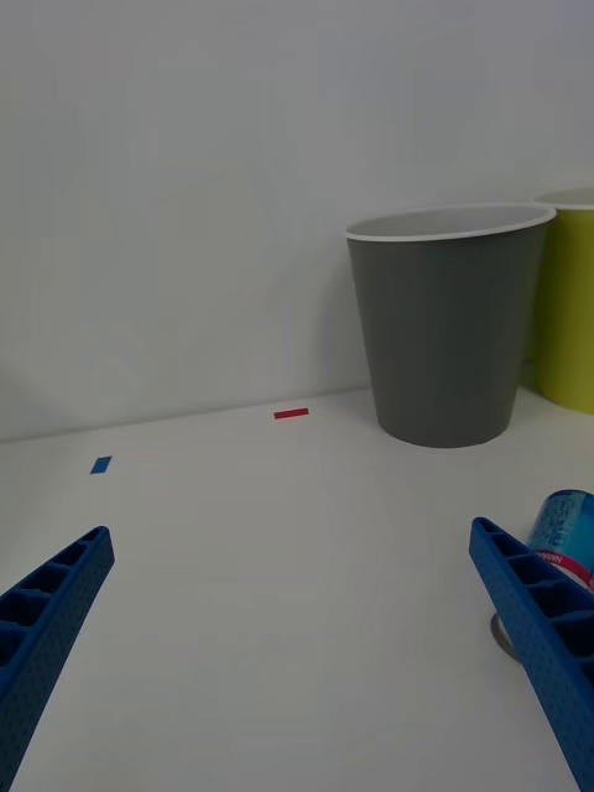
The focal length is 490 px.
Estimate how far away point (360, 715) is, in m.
0.28
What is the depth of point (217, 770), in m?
0.26
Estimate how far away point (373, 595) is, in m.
0.36
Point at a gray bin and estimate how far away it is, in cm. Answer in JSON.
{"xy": [446, 327], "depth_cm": 45.9}
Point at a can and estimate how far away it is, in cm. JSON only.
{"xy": [556, 543], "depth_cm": 32.4}
